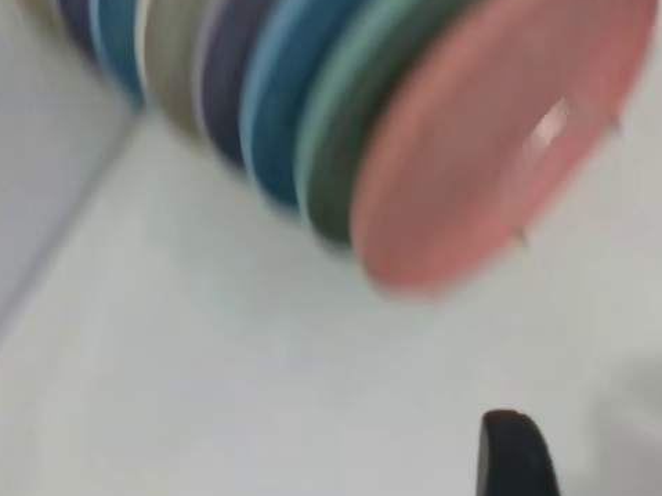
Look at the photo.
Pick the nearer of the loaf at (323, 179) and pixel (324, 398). not in this picture
Let me know the depth of the pink plate at (498, 130). 44.7cm
camera to pixel (43, 464) longer than camera to pixel (466, 207)? (Y/N) Y
